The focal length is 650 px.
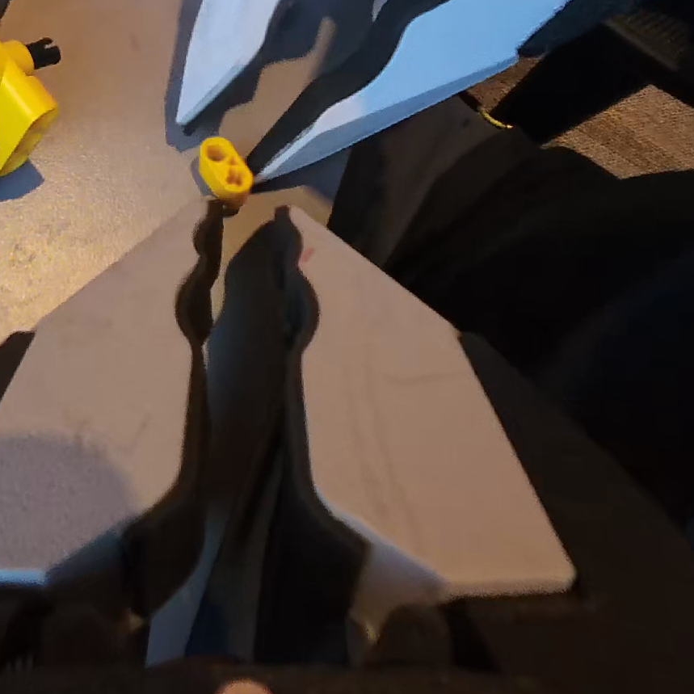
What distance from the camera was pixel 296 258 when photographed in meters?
0.112

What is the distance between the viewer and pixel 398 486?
0.251 ft

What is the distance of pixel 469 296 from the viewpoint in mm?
230

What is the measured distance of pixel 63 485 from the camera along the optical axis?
0.071m

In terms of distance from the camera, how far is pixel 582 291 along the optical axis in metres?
0.212

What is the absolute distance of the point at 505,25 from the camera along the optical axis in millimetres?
129

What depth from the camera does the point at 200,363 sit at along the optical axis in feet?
0.302

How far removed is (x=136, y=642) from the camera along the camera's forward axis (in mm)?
132

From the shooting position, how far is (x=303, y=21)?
166 millimetres
